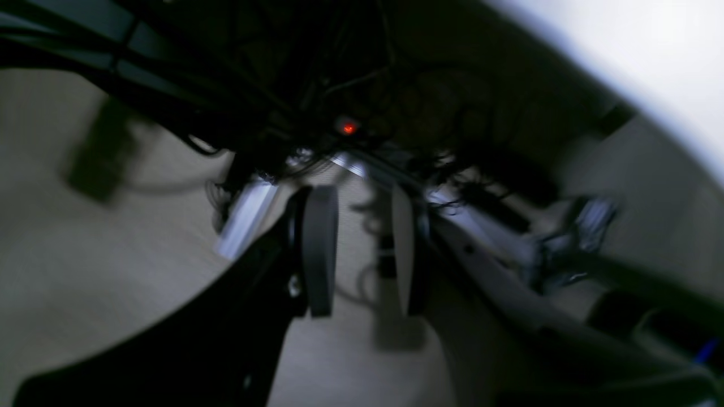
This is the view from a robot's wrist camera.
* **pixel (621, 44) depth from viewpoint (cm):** 13.6
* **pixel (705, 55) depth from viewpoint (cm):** 13.8
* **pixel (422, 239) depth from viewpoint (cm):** 8.4
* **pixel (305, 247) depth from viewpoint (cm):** 8.5
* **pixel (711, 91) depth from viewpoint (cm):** 14.1
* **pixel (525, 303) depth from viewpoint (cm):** 5.9
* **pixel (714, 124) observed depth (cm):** 14.4
